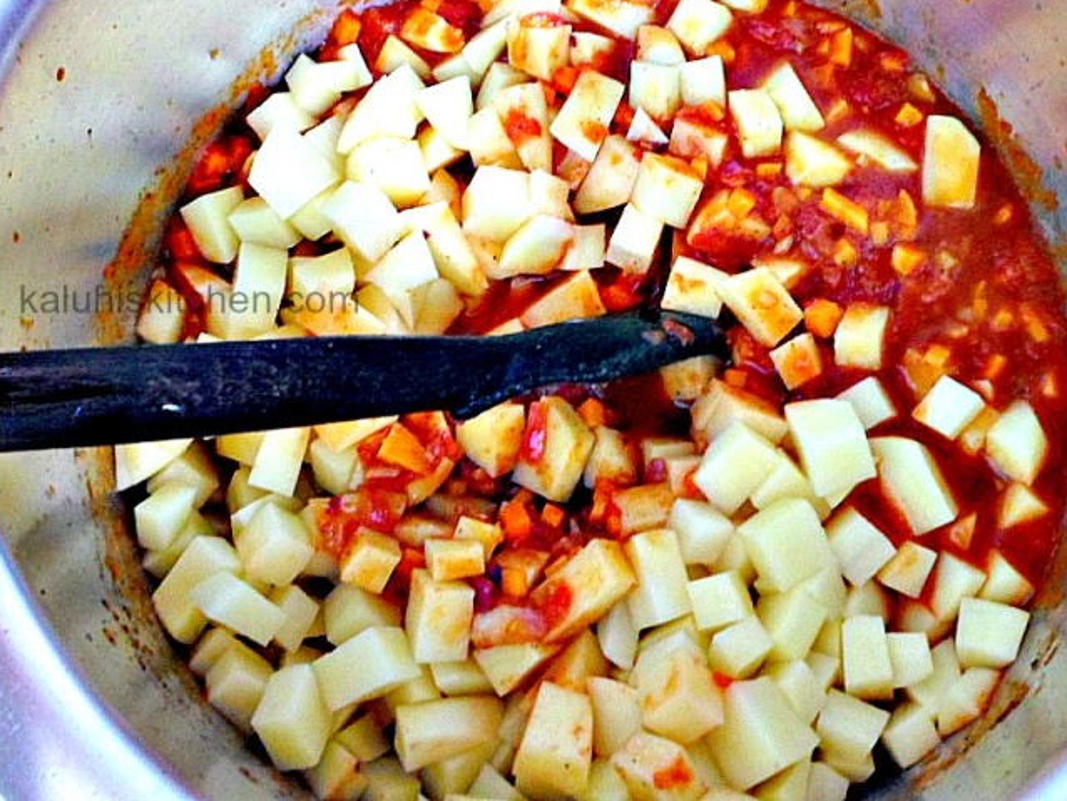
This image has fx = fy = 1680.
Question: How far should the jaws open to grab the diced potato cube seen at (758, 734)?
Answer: 0.022 meters

